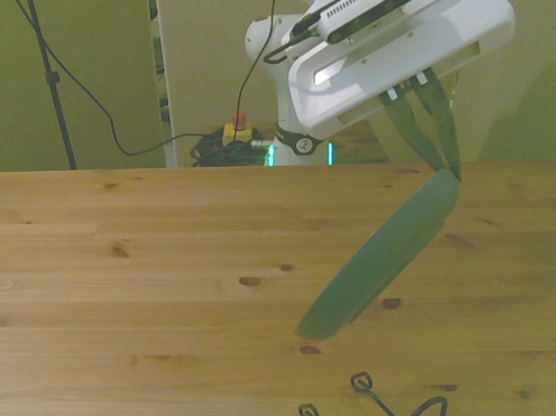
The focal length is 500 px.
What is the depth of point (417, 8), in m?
0.447
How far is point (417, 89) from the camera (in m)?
0.435
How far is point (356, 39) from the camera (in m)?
0.469
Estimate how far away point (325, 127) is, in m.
0.479
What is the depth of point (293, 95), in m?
0.486
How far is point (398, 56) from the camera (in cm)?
44.4
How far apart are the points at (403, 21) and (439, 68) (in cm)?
5.3
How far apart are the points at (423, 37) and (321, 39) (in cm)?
9.3
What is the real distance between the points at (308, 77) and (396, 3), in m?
0.101
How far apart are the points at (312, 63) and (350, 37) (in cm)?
4.1
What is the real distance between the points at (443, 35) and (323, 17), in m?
0.109
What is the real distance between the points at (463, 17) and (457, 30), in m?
0.012
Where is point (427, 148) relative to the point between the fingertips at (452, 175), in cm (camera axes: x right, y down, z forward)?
-1.8, -2.3, 0.5
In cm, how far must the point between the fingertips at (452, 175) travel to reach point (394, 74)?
10.2
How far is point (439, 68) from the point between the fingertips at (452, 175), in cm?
10.7
